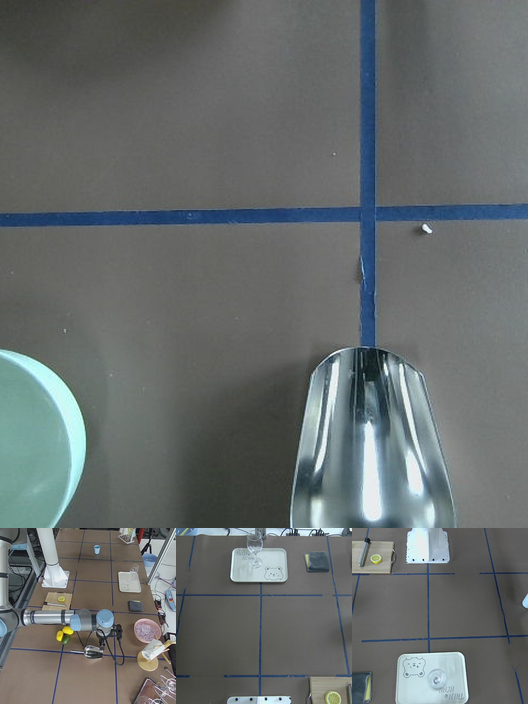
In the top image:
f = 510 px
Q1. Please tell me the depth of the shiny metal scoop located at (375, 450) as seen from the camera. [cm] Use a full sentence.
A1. In this image, the depth of the shiny metal scoop located at (375, 450) is roughly 31.5 centimetres.

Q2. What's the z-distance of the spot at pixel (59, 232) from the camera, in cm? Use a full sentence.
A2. Looking through the camera, the spot at pixel (59, 232) is about 37.1 centimetres away.

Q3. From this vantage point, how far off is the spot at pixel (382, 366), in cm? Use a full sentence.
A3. The camera sees the spot at pixel (382, 366) at a depth of 32.7 centimetres.

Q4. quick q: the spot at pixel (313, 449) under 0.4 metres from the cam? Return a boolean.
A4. true

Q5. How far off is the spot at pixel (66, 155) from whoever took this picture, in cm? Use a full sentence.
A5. The camera is separated from the spot at pixel (66, 155) by 37.1 centimetres.

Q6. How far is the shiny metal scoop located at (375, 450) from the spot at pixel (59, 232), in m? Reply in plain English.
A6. Straight-line distance, the shiny metal scoop located at (375, 450) to the spot at pixel (59, 232): 0.264 metres.

